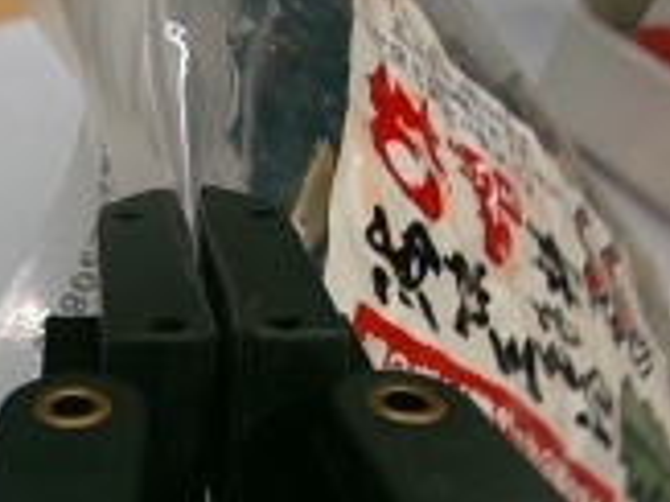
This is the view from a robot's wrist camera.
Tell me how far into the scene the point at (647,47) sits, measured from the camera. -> Roughly 35.7 cm from the viewpoint.
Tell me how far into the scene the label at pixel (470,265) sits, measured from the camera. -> Roughly 16.4 cm from the viewpoint.
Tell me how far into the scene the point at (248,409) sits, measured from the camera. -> Roughly 8.4 cm from the viewpoint.
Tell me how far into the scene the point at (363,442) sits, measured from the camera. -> Roughly 7.4 cm from the viewpoint.
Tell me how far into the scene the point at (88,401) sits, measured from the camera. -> Roughly 7.5 cm from the viewpoint.
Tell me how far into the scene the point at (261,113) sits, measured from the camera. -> Roughly 13.6 cm from the viewpoint.
